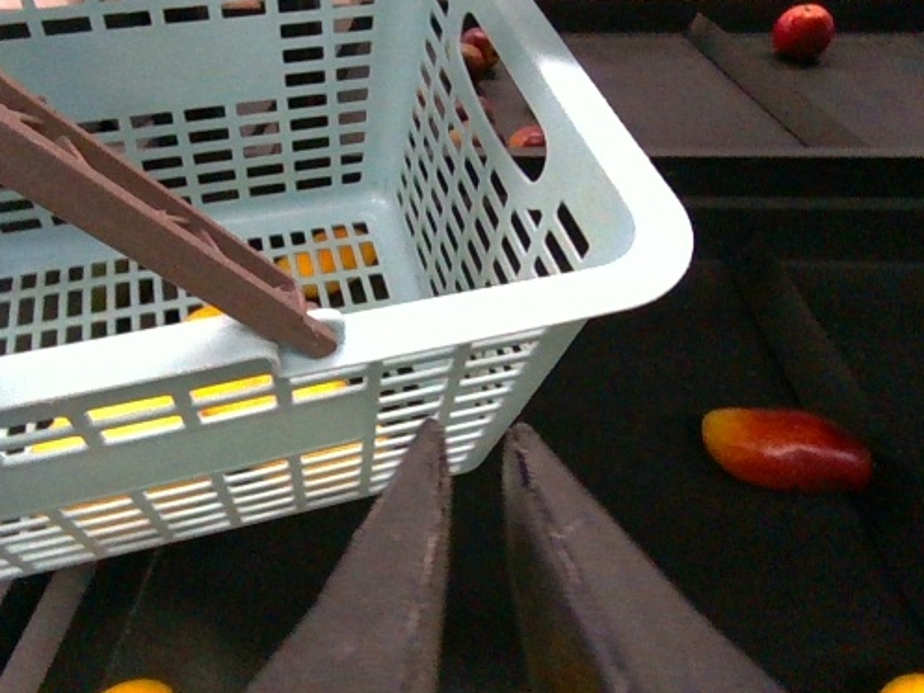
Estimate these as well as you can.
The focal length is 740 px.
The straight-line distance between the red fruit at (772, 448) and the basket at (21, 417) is 0.55 meters.
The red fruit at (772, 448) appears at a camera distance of 0.57 meters.
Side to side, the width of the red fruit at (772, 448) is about 0.06 meters.
